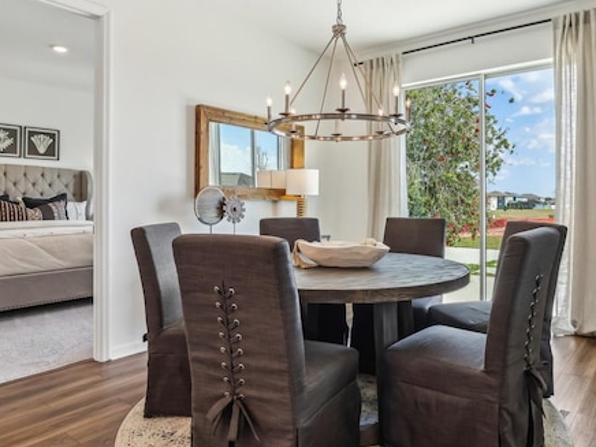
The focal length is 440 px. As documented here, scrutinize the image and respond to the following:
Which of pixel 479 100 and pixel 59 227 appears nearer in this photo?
pixel 479 100

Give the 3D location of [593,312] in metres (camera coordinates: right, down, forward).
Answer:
(2.31, 0.70, 3.21)

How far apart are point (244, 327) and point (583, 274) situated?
301 centimetres

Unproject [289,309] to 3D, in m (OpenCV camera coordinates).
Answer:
(-0.02, 0.27, 1.43)

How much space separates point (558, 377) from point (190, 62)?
351cm

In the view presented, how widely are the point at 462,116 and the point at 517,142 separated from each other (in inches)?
23.2

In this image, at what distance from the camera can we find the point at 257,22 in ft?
13.2

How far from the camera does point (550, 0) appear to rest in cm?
326

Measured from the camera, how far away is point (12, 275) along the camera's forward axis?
4.27m

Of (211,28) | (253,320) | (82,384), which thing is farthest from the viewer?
(211,28)

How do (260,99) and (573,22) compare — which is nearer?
(573,22)

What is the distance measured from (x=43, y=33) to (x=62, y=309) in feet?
8.74

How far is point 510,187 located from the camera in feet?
12.6

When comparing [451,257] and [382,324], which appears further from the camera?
[451,257]

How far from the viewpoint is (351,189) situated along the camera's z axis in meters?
4.86

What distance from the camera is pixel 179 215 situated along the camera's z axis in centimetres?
364

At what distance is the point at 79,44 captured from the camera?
4.70m

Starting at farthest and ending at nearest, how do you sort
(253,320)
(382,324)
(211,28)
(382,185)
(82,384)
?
(382,185) → (211,28) → (82,384) → (382,324) → (253,320)

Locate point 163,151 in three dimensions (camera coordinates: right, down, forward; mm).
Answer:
(-1018, -562, 3492)

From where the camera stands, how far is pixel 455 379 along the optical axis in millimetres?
1637

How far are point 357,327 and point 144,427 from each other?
1254mm

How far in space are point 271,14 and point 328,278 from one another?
282 cm

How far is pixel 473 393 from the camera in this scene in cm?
159
